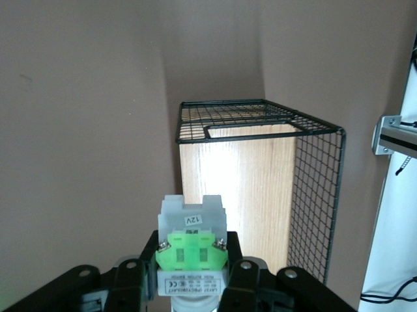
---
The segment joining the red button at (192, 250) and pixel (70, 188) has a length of 44.3 cm.
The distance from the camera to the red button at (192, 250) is 13.0 cm.
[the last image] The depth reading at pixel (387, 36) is 45.4 cm.
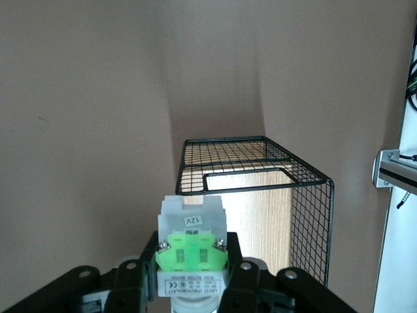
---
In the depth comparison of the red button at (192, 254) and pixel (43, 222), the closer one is the red button at (192, 254).
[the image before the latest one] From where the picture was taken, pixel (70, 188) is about 48.7 cm away.
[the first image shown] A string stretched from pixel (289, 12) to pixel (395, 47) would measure 21.5 cm.
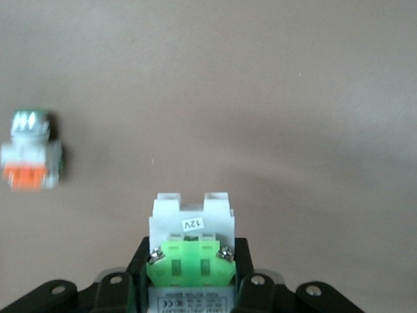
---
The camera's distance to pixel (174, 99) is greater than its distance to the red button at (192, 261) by 14.0 cm.
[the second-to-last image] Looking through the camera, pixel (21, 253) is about 52.1 cm away.
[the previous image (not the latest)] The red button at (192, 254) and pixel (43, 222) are 50.7 cm apart.
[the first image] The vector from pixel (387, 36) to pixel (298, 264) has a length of 45.3 cm.
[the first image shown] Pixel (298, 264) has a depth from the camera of 48.1 cm.
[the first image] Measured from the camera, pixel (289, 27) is 43.2 cm away.
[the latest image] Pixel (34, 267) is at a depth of 31.2 cm.
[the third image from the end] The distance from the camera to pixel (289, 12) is 42.5 cm.
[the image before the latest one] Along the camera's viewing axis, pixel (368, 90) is 48.3 cm out.
